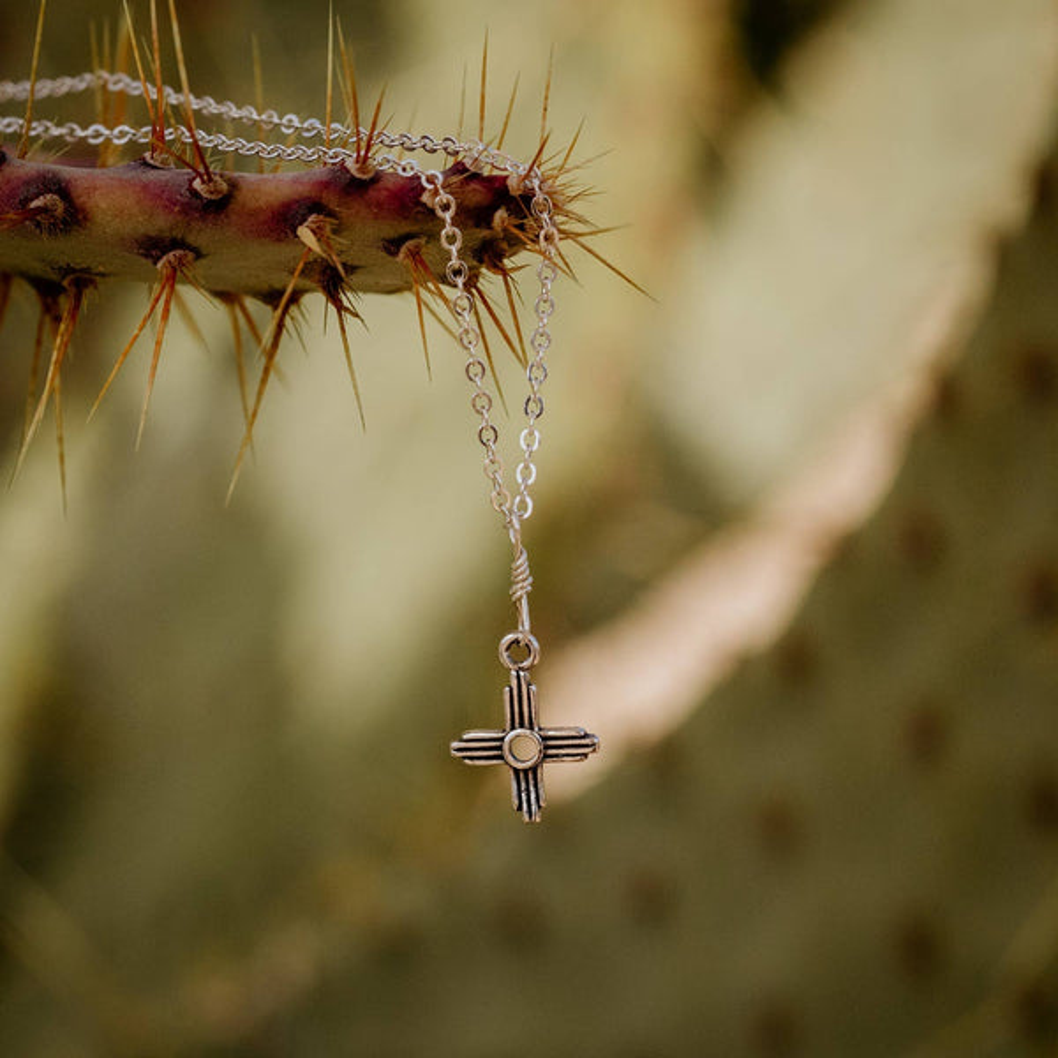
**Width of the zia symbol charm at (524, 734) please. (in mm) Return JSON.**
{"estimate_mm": 14}

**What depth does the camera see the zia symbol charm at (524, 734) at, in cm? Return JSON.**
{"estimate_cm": 16.7}

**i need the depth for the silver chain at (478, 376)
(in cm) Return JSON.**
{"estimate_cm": 15.6}

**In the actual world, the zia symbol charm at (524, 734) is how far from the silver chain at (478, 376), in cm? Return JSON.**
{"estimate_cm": 3.7}

